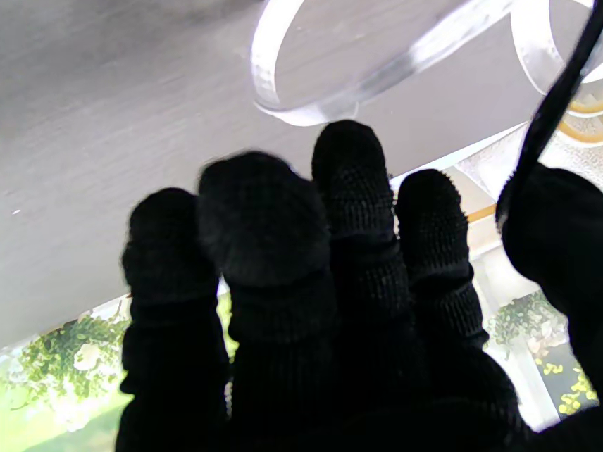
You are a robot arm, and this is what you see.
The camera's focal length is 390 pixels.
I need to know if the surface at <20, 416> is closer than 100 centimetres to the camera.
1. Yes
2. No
1

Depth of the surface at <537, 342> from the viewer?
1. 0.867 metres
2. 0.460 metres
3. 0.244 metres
2

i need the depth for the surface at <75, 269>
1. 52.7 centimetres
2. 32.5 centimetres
2

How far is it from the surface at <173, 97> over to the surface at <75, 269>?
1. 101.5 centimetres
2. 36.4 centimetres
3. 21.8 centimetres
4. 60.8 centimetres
3

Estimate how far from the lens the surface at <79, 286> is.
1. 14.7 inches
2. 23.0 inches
1

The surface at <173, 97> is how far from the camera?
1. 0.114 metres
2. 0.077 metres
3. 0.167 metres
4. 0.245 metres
3

